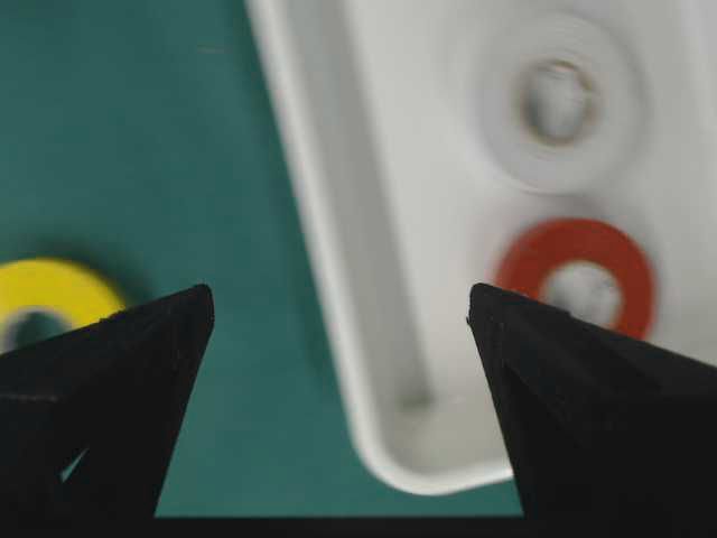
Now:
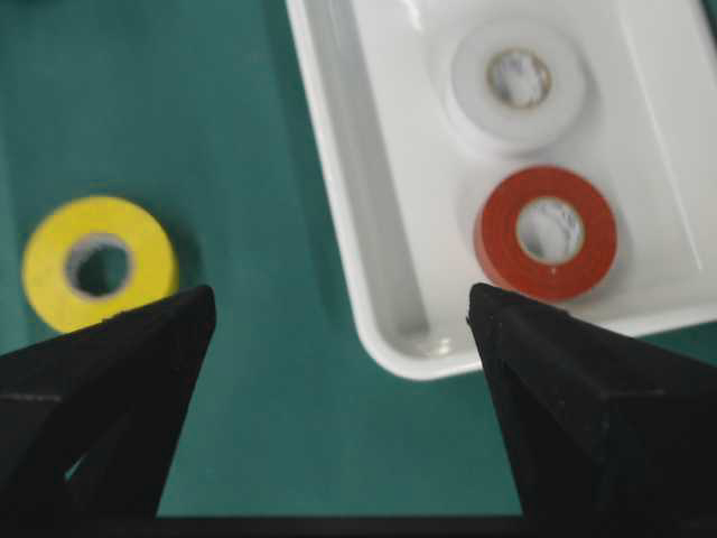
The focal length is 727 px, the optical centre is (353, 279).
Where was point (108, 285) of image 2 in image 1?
hidden
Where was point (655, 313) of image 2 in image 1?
hidden
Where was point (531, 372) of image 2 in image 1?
on the gripper
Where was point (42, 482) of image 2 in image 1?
on the gripper
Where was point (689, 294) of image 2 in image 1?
out of view
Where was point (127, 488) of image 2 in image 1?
on the gripper
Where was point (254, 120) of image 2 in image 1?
[216, 151]
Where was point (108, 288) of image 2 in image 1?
hidden
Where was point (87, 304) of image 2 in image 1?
hidden
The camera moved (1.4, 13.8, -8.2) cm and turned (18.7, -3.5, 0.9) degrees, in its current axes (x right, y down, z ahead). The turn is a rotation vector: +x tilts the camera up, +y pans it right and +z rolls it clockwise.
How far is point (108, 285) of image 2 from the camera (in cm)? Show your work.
In image 1: hidden, so can't triangulate
Depth by eye ≈ 37.8 cm
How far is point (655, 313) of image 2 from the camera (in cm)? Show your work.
In image 1: hidden, so can't triangulate
Depth by eye ≈ 36.0 cm
